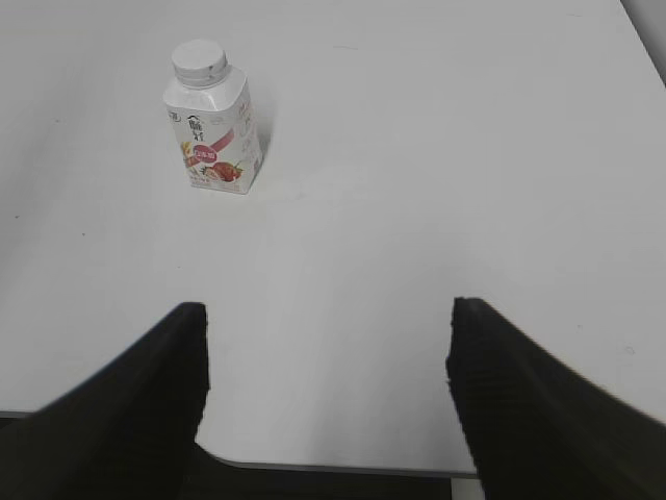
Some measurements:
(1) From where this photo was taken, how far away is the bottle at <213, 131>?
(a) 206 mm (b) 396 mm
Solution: b
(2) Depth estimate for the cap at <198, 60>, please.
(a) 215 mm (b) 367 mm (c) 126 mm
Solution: b
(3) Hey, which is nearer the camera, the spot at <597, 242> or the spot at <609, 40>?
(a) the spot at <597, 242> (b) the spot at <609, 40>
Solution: a
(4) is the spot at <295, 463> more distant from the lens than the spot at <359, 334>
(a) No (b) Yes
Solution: a
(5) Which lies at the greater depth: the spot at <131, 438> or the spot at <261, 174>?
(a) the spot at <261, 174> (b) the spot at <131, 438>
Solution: a
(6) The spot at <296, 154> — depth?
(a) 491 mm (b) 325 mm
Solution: a
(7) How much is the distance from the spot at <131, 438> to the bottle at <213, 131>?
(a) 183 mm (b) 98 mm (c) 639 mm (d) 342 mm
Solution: d
